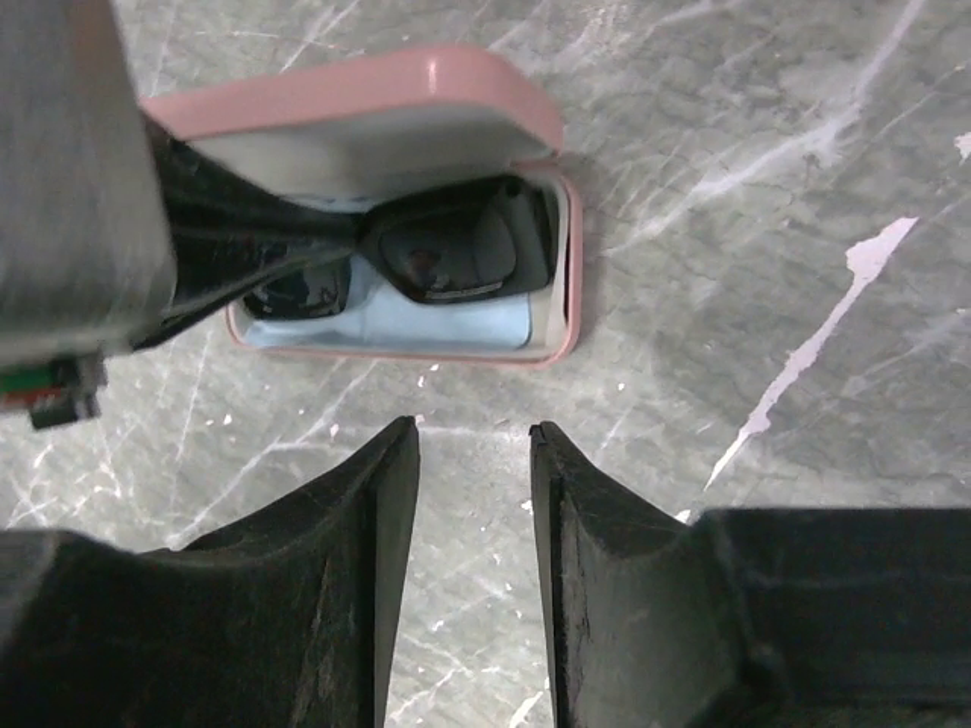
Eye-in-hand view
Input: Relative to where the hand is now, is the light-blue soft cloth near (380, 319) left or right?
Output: Left.
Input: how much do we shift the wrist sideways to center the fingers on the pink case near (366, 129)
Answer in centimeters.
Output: 3.2 cm left.
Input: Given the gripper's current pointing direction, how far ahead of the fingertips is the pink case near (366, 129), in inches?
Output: 2.6 in.
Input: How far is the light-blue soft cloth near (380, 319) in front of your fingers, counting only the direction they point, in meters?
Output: 0.091 m.
